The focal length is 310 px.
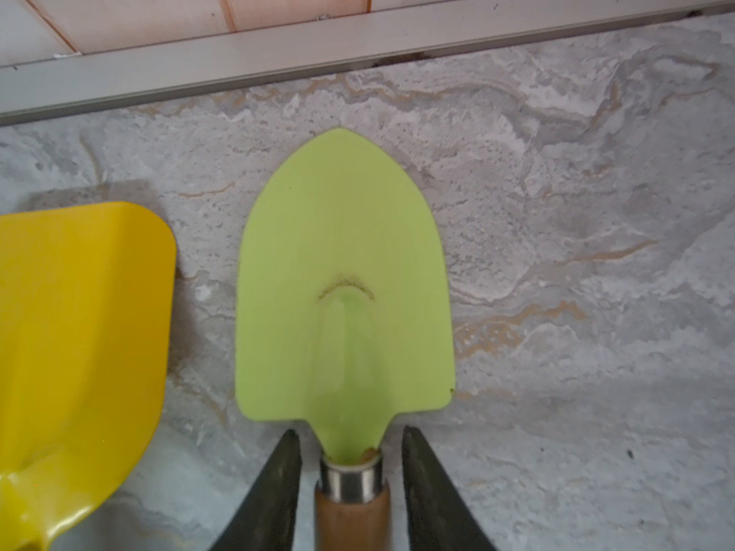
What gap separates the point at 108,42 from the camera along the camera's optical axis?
12.6 cm

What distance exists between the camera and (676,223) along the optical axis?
4.93 inches

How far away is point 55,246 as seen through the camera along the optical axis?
0.090 meters

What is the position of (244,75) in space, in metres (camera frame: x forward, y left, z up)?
(0.125, 0.051, 0.077)

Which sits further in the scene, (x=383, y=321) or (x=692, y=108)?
(x=692, y=108)

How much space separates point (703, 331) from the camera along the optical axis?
0.399ft

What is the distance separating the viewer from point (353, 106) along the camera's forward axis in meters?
0.119

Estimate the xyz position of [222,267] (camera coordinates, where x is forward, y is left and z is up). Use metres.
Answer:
(0.108, 0.052, 0.003)

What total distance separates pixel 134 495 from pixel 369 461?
8.0 cm

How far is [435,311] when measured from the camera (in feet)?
0.337

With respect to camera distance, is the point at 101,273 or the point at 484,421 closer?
the point at 101,273

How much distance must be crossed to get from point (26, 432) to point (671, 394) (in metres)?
0.200

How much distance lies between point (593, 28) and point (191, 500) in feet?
0.766

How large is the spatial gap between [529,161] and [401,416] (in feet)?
0.337

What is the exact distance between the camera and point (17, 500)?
0.229ft

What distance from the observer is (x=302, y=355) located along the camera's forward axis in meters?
0.093
